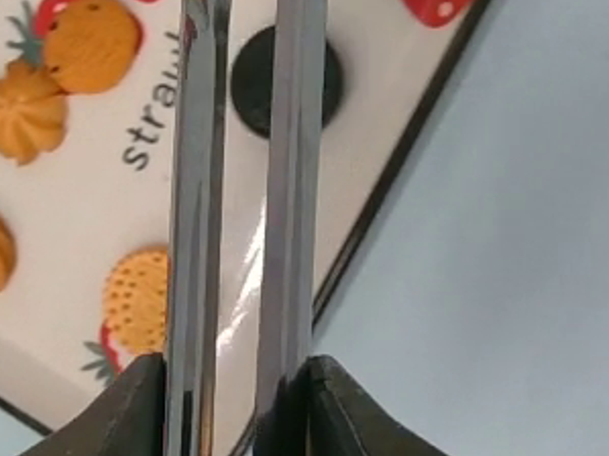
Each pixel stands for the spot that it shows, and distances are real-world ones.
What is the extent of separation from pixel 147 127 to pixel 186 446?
0.728ft

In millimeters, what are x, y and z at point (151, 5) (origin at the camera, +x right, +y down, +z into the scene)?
(-65, -94, 339)

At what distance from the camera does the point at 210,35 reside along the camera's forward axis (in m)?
0.15

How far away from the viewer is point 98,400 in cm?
11.4

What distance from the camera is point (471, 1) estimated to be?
30.8 cm

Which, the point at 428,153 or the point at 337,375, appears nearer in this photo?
the point at 337,375

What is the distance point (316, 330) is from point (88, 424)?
0.23 metres

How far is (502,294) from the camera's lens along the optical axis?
316mm

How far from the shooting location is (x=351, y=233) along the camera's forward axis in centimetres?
31.1

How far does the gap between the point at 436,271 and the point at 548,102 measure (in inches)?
3.00

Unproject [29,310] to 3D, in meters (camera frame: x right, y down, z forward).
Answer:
(-0.125, 0.038, 0.353)

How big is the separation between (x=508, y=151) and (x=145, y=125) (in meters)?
0.15

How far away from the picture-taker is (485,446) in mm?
318

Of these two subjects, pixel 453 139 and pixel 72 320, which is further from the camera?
pixel 72 320

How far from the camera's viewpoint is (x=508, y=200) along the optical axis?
315mm

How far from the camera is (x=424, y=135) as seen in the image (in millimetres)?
320

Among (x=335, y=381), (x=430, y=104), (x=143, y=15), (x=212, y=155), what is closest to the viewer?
(x=335, y=381)

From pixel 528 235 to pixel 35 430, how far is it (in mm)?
223

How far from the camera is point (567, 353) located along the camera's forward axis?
0.31 m

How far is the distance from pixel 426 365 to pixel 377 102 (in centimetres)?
10.6

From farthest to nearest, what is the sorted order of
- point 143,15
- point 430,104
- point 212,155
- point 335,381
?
1. point 143,15
2. point 430,104
3. point 212,155
4. point 335,381

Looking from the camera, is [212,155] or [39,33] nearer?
[212,155]

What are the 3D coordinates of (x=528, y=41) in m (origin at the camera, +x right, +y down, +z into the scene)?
(0.084, -0.070, 0.313)
